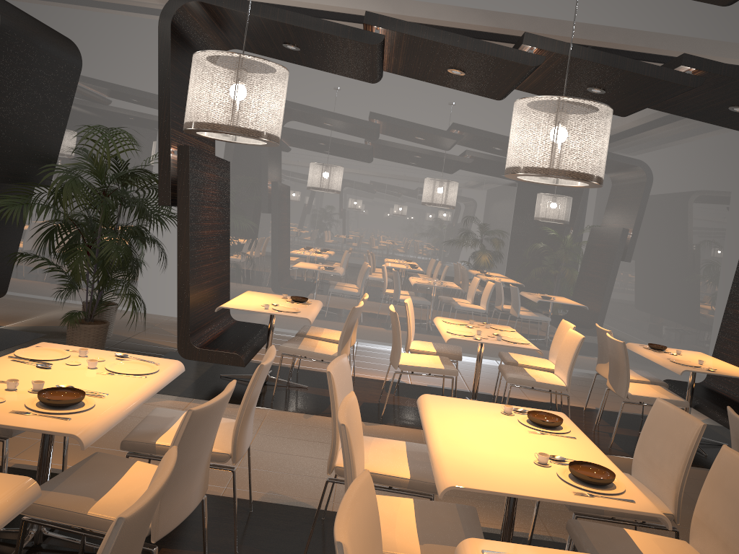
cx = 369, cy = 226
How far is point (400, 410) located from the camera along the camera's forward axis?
5436mm

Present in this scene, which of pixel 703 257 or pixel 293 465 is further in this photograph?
pixel 703 257

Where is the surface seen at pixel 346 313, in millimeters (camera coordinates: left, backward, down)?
(294, -7999, 1086)

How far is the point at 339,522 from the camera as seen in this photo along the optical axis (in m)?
1.49

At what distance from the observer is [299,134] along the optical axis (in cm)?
798

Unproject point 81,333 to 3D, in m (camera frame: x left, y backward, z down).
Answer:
(2.51, -5.55, 0.93)

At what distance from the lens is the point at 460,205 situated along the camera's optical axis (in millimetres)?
7971

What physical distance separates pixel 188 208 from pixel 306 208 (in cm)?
304

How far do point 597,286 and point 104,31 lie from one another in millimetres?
6944

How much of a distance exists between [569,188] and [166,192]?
505cm

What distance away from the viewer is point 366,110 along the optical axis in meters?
7.97

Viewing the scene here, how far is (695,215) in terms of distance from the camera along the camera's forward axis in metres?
7.95

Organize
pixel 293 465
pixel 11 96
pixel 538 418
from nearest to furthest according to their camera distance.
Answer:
pixel 538 418 → pixel 293 465 → pixel 11 96

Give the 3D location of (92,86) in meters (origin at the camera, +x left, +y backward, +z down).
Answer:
(3.47, -8.00, -1.75)

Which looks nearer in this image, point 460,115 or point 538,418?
point 538,418

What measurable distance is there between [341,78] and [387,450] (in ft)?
18.6

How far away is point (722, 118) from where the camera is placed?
20.0 ft

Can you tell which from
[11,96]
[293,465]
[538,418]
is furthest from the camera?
[11,96]

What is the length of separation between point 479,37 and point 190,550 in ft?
21.1

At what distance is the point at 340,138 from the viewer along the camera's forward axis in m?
7.98

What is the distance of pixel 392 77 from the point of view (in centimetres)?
797

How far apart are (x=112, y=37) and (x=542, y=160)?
622cm
